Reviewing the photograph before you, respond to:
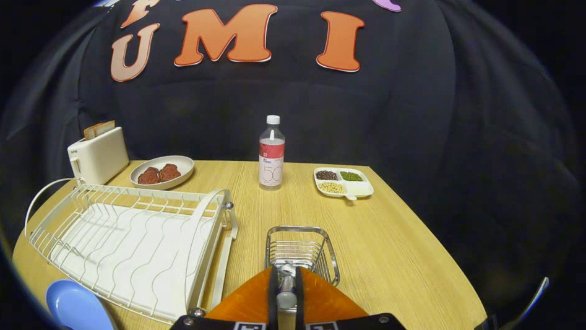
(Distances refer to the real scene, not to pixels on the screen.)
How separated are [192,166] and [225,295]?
449 mm

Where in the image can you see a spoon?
(286, 287)

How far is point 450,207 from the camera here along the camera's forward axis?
60.1 centimetres

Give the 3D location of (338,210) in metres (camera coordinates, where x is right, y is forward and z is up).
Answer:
(0.099, 0.416, -0.109)

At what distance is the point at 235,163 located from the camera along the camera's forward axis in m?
0.629

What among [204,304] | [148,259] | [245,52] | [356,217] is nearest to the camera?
[204,304]

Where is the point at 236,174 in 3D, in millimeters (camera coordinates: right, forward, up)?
(-159, 559, -30)

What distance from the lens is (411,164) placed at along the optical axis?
2.405ft

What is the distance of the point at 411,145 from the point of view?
27.79 inches

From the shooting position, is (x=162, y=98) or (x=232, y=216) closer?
(x=232, y=216)

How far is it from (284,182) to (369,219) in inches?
9.74

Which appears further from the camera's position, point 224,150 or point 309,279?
point 224,150

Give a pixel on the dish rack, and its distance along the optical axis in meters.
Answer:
(137, 244), 0.247 meters

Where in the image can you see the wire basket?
[302, 253]

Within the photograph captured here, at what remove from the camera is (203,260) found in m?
0.188

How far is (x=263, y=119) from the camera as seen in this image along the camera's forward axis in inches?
26.34

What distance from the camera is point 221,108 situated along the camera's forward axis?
0.644 m

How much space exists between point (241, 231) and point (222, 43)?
0.665 metres

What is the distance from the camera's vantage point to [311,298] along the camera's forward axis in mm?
89

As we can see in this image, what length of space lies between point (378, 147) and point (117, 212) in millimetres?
842

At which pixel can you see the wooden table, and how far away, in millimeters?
[409,265], 243 millimeters
